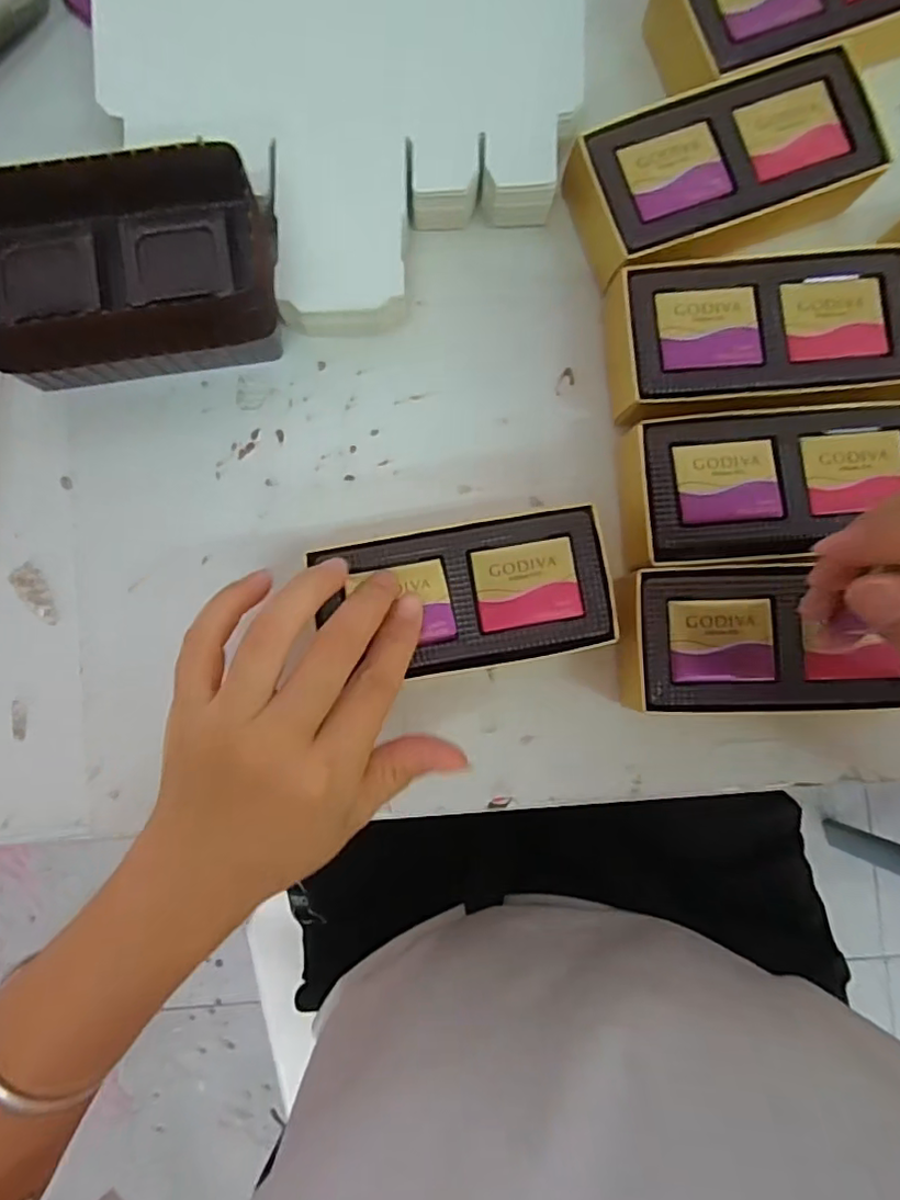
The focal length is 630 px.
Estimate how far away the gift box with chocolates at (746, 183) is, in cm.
26.6
